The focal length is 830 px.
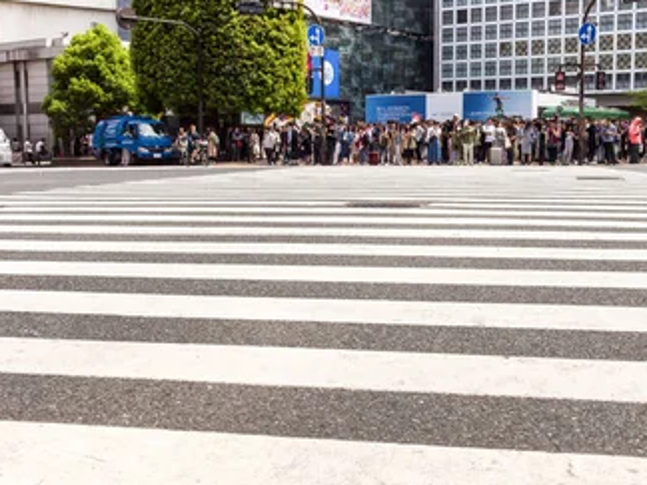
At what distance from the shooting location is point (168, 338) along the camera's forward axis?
4.15 metres

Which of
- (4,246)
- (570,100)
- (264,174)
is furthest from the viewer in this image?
(570,100)

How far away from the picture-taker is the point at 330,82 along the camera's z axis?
202 ft

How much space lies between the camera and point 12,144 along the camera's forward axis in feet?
145

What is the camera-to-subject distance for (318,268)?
5797 millimetres

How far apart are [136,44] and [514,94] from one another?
2392cm

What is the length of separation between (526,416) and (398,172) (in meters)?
17.4

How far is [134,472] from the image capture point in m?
2.62

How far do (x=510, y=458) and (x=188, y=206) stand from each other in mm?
8228

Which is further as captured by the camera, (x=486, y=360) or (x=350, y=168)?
(x=350, y=168)

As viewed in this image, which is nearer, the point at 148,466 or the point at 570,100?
the point at 148,466

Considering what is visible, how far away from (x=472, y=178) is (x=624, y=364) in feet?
44.0

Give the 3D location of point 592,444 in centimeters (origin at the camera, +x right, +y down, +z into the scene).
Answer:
(89, 67, 272)

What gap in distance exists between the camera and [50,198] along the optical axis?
11992mm

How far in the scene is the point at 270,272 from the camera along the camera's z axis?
18.8ft

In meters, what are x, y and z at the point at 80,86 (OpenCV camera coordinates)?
(-11.74, -7.57, 40.68)

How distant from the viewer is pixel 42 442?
287cm

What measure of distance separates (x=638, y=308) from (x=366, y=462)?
8.19 ft

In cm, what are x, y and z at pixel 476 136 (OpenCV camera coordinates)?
(524, -363, 2811)

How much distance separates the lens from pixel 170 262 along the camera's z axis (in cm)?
617

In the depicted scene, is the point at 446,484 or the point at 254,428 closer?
the point at 446,484

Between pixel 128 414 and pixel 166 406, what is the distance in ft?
0.49

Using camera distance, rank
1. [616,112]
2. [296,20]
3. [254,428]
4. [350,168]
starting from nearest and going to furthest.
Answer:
1. [254,428]
2. [350,168]
3. [296,20]
4. [616,112]
